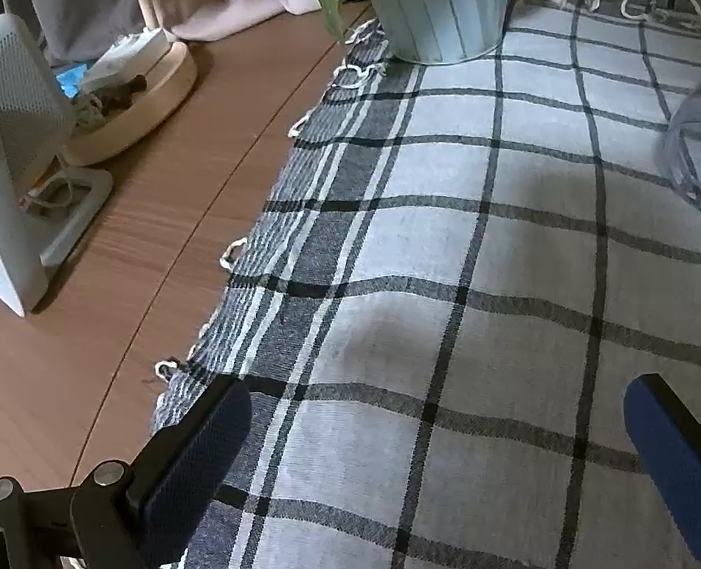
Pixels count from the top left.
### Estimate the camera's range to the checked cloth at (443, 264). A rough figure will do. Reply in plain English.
206 millimetres from the camera.

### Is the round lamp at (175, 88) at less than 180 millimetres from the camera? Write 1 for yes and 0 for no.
0

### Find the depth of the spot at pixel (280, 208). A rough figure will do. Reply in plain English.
Roughly 259 millimetres from the viewpoint.

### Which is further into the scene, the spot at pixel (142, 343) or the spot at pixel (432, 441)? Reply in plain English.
I think the spot at pixel (142, 343).

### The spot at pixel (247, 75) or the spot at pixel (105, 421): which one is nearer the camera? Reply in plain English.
The spot at pixel (105, 421), it seems.

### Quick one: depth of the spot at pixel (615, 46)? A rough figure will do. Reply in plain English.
Roughly 275 millimetres from the viewpoint.

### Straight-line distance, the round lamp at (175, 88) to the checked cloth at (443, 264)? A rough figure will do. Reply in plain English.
Looks like 323 millimetres.

